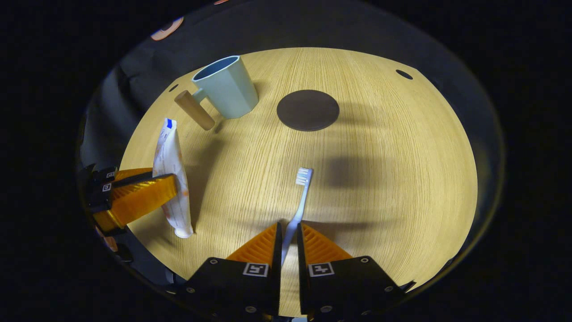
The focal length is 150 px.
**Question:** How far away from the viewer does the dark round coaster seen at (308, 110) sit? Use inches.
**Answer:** approx. 7.1 inches

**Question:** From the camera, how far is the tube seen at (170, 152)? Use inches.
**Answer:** approx. 4.2 inches

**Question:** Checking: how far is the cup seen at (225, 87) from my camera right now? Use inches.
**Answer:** approx. 5.5 inches

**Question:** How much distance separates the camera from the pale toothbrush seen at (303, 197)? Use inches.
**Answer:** approx. 5.6 inches

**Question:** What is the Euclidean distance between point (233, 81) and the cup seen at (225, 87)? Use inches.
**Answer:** approx. 0.5 inches

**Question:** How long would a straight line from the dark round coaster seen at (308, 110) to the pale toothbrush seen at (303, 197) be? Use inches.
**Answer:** approx. 5.1 inches

